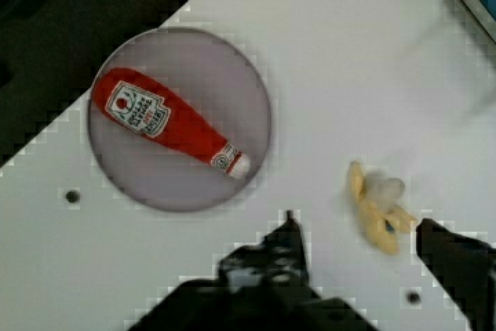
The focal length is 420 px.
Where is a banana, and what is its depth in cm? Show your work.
Location: (376, 214)
Endpoints: (371, 173), (398, 251)
Span in the image = √((398 − 371)² + (251 − 173)²) = 83 px
Actual span ≈ 11.5 cm
Depth = focal length × actual span ÷ span in the image = 420 × 11.5 ÷ 83 = 58.2 cm
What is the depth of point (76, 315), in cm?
56.8
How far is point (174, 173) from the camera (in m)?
0.577
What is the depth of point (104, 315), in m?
0.569
